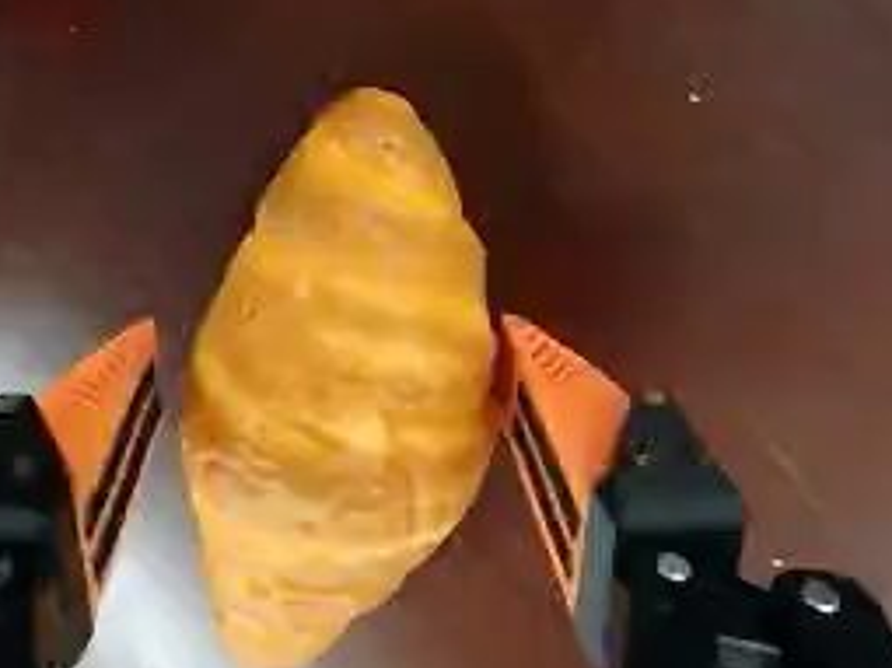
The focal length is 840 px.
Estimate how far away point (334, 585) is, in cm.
17.6
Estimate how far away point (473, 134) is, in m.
0.19
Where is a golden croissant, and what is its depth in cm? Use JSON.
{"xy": [344, 351], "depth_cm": 16.1}
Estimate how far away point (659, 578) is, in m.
0.12
